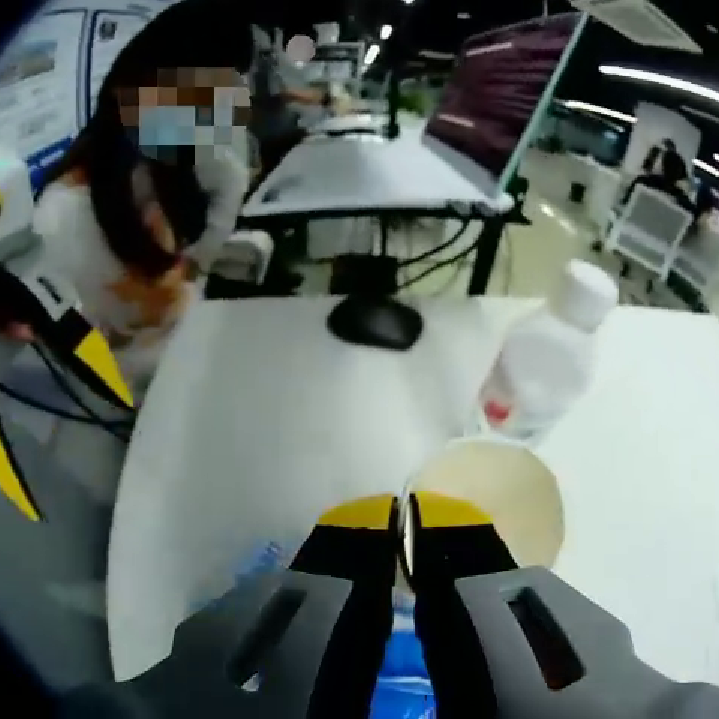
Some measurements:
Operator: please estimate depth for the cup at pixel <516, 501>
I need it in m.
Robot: I'd say 0.113 m.
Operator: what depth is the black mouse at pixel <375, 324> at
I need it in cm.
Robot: Roughly 31.9 cm from the viewpoint.
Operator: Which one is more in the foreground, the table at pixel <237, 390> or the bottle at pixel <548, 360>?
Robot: That's the bottle.
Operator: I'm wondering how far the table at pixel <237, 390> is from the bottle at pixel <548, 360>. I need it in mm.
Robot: About 257 mm.
